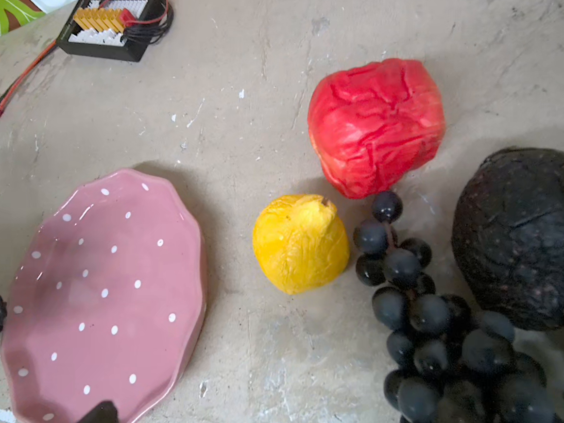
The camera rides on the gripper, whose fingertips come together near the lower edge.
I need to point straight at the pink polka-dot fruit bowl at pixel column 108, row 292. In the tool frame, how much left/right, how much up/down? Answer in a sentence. It's 136 mm left and 71 mm down in the gripper's frame.
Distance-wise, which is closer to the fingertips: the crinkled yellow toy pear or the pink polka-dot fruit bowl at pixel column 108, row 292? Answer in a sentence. It would be the crinkled yellow toy pear.
